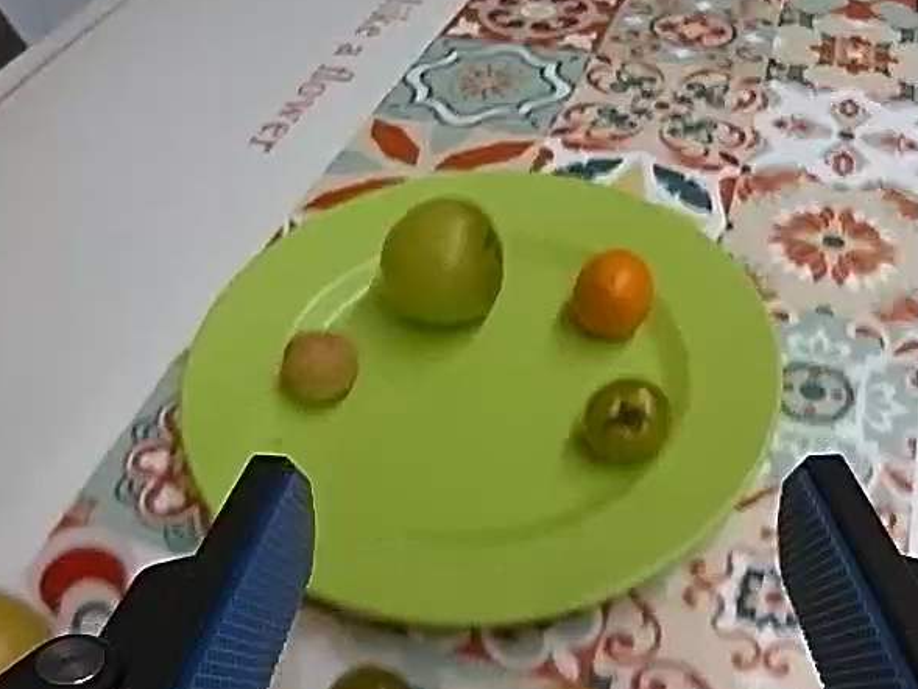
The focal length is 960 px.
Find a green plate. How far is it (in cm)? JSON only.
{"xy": [440, 546], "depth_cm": 29.0}
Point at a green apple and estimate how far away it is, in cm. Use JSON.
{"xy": [440, 259], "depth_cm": 35.5}
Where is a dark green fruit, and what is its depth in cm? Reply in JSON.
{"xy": [625, 418], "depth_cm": 31.1}
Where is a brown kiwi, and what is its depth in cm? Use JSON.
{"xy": [317, 365], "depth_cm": 33.5}
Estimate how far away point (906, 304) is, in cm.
38.3
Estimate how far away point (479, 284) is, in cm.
36.3
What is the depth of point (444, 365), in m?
0.360
